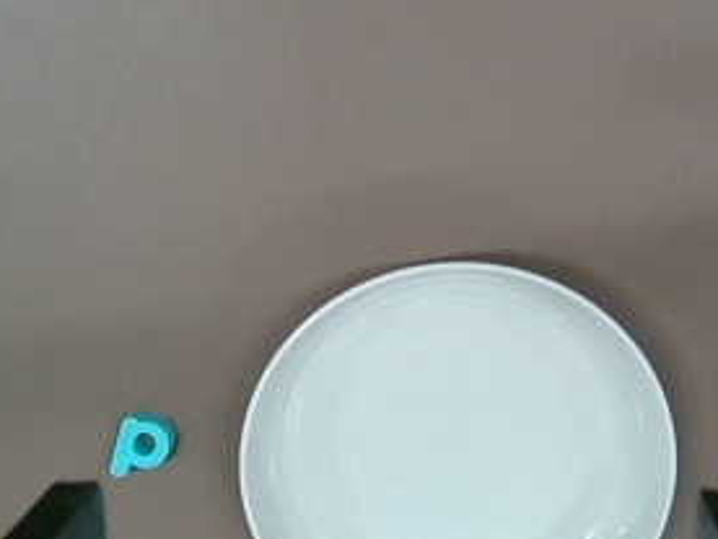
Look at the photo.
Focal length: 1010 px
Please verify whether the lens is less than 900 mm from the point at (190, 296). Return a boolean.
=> true
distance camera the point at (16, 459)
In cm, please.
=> Depth: 51.4 cm.
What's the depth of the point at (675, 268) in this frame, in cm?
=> I'd estimate 45.3 cm.
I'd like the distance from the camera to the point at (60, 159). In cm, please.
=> Somewhere near 46.8 cm.
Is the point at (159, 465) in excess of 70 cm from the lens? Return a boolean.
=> false
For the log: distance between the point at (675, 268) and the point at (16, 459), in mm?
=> My estimate is 326 mm.
